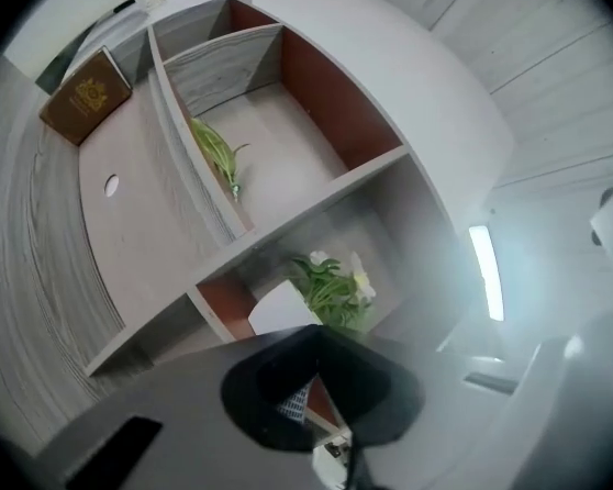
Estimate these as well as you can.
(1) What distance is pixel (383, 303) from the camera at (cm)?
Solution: 30.1 cm
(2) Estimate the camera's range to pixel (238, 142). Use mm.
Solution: 267 mm
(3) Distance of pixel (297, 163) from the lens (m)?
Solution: 0.282 m
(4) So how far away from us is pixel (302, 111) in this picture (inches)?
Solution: 11.2 in
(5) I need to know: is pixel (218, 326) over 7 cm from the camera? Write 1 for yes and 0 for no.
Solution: 1
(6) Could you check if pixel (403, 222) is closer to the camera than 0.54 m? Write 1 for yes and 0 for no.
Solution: 1
